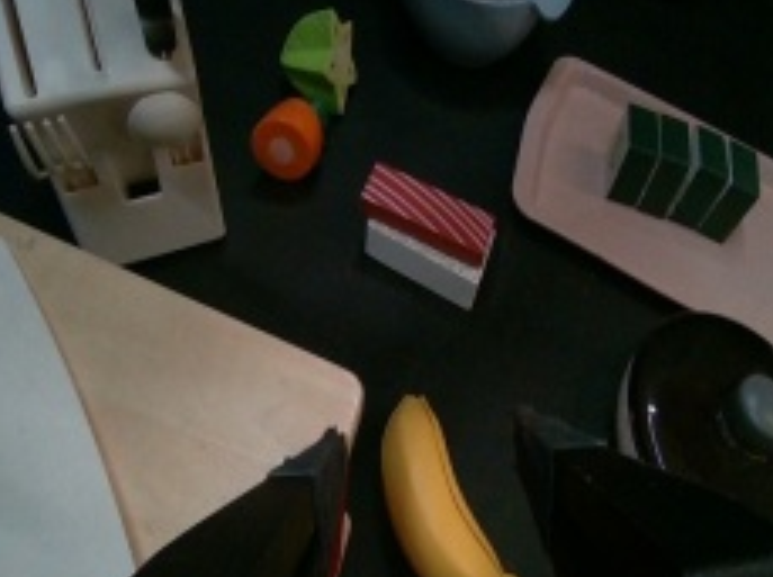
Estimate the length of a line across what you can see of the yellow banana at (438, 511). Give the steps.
Real span: about 3.2 cm
Edge pixels: (397, 532), (464, 499)
Apparent span = sqrt((464 - 397)^2 + (532 - 499)^2) = 75 px
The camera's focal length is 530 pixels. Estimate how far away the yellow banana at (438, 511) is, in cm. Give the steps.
Depth = focal length * real span / apparent span = 530 * 3.2 / 75 = 22.6 cm
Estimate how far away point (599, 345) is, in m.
0.33
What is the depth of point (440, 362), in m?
0.31
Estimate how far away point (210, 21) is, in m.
0.40
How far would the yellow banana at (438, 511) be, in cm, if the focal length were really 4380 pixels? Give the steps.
Depth = focal length * real span / apparent span = 4380 * 3.2 / 75 = 186.9 cm
